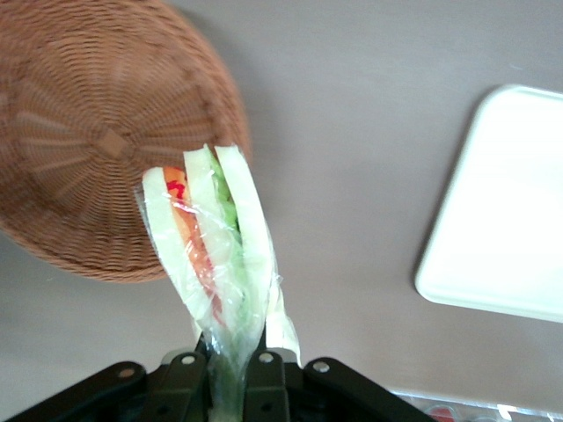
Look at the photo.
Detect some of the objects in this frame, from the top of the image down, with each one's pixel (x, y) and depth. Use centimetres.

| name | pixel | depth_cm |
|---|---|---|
| brown wicker basket | [96, 95] | 34.1 |
| white plastic tray | [495, 243] | 41.6 |

